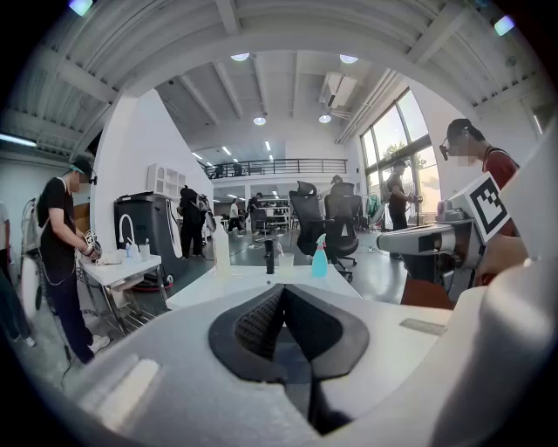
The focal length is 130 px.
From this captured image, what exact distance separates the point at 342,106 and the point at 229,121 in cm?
498.2

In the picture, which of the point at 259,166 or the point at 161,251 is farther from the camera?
the point at 259,166

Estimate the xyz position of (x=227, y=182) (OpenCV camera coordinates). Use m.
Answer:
(-2.427, -1.768, 5.762)

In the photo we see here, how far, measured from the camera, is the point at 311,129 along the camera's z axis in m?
5.378

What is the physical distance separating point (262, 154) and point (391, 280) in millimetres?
7034

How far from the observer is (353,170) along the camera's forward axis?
521.9cm

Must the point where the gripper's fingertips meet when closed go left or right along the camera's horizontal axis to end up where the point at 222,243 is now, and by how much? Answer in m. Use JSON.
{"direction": "left", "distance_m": 0.290}

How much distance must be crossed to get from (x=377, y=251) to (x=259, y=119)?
228.78 inches

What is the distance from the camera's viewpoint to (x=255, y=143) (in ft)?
19.241

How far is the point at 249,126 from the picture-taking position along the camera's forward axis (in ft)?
17.386

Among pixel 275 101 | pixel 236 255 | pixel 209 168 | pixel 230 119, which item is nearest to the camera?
pixel 236 255

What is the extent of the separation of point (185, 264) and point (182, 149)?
2.863 metres

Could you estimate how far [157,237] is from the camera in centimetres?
107.3

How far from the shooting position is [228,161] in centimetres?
666.6

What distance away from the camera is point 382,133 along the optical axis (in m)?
3.526

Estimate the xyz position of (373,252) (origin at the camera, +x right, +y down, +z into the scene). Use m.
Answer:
(1.792, 0.612, 2.192)

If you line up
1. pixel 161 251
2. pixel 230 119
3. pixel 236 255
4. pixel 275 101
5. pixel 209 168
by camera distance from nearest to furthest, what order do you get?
pixel 161 251, pixel 236 255, pixel 275 101, pixel 230 119, pixel 209 168

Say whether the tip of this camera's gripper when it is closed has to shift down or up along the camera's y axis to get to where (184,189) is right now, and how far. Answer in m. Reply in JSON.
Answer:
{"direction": "up", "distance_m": 0.673}

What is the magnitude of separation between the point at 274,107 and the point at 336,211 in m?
5.900

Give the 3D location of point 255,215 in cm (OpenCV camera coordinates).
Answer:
(-71.2, -16.2, 366.9)

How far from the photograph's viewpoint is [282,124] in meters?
5.347

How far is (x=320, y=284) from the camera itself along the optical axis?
52.5cm

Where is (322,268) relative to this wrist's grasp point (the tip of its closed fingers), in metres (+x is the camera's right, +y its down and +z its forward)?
(0.193, 0.175, 0.486)

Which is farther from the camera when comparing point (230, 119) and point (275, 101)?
point (230, 119)

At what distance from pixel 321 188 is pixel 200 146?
6206 mm

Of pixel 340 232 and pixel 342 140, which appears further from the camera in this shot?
pixel 342 140

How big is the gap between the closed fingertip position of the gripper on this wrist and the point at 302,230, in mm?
1224
